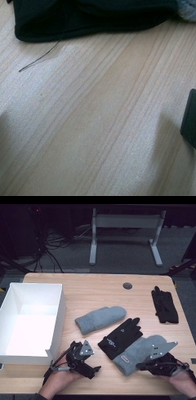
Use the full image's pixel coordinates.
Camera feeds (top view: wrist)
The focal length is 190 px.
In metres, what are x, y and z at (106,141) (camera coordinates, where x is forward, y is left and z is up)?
(0.097, -0.004, -0.022)

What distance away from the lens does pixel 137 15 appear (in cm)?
12.0

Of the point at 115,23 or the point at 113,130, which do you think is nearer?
the point at 113,130

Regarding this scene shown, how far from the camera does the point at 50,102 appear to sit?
0.328 ft

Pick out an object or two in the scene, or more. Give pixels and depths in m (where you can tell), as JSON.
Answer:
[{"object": "loose thread", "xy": [37, 60]}, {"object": "black glove", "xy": [85, 15], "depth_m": 0.117}]

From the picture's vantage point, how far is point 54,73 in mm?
106

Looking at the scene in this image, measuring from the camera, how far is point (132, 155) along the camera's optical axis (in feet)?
0.31

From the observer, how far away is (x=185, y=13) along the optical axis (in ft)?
0.42

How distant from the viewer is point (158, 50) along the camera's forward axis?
0.399ft

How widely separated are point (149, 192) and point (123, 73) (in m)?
0.06

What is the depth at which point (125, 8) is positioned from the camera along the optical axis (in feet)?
0.36

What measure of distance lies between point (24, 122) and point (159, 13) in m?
0.10

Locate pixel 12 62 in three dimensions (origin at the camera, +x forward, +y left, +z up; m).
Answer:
(0.106, 0.049, 0.021)

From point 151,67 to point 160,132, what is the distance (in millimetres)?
37

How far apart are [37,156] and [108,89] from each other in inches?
1.99

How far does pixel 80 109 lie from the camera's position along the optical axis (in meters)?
0.10

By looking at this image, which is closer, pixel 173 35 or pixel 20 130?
pixel 20 130

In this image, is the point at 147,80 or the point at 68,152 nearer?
the point at 68,152
